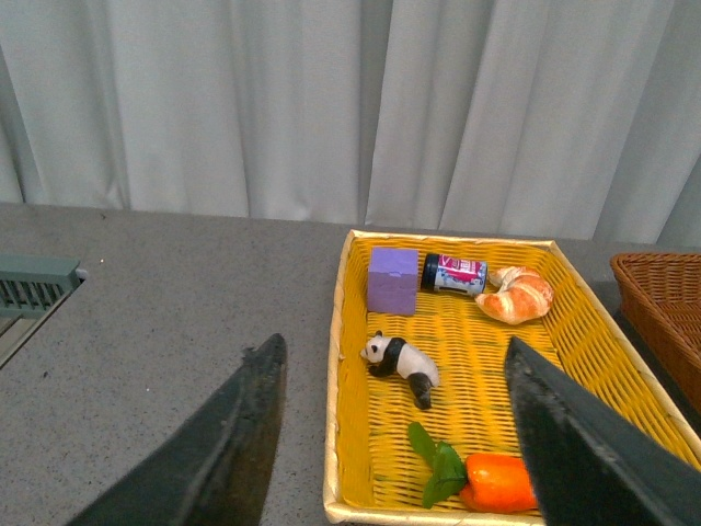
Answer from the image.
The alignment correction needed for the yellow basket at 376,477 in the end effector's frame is 1.1 centimeters to the right and 26.0 centimeters down.
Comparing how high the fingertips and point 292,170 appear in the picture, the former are lower.
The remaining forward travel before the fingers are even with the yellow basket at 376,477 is 14.6 centimeters.
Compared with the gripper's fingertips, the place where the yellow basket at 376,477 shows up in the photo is lower.
